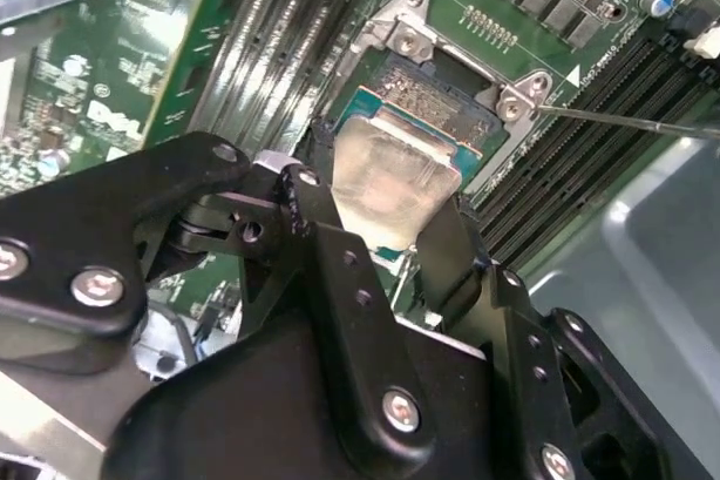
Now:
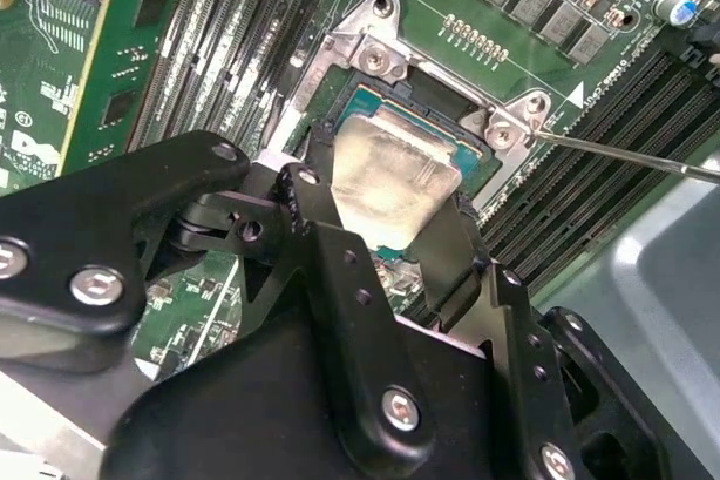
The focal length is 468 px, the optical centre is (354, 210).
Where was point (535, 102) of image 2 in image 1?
[539, 81]
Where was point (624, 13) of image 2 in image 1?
[614, 6]
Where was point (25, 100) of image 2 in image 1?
[105, 74]
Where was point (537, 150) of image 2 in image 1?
[540, 123]
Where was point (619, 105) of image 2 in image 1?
[609, 84]
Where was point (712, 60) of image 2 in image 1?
[685, 45]
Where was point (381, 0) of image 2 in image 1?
out of view
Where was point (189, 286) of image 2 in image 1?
hidden
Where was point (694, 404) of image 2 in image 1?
[669, 330]
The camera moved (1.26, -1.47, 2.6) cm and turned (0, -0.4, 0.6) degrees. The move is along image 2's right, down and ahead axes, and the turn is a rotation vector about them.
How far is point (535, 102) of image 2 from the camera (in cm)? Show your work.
Same point in image 1: (539, 81)
Lens distortion: small
Corrected for the turn = (539, 81) rotated by (0, 0.4, -0.6) degrees = (541, 79)
Shift in y = 79 - 102 = -23 px
Pixels from centre = 79 - 210 = -131 px
Depth = (focal length * move down - pixels from centre * move ahead) / shift = (468 * (-1.47) - (-131) * 2.6) / (-23) = (-687.96 - (-340.6)) / (-23) = -347.36 / (-23) = 15.1 cm
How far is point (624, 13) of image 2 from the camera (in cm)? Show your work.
Same point in image 1: (614, 6)
Lens distortion: small
Corrected for the turn = (614, 6) rotated by (0, 0.4, -0.6) degrees = (616, 2)
Shift in y = 2 - 13 = -11 px
Pixels from centre = 2 - 210 = -208 px
Depth = (focal length * move down - pixels from centre * move ahead) / shift = (468 * (-1.47) - (-208) * 2.6) / (-11) = (-687.96 - (-540.8)) / (-11) = -147.16 / (-11) = 13.4 cm
